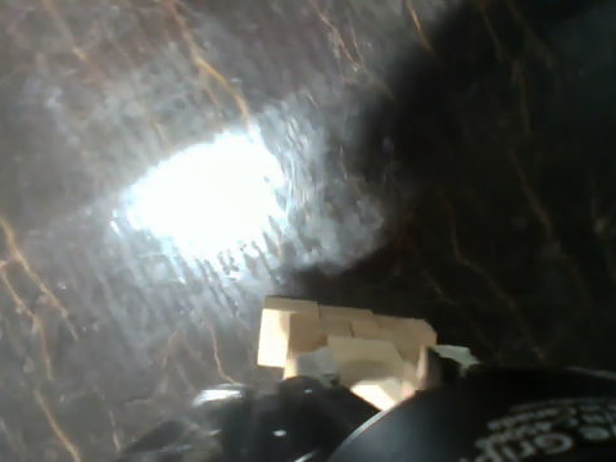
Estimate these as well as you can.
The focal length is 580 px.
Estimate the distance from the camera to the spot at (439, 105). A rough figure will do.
Around 313mm.

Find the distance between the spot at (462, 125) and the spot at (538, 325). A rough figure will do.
Around 118mm.

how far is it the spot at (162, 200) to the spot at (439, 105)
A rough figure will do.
Around 158mm.

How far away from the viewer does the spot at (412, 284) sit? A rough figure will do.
Around 324mm.

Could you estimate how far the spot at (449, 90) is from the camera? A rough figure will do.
Around 312mm.

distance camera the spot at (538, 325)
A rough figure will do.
Around 329mm.

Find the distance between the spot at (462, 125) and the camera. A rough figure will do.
Around 315mm.

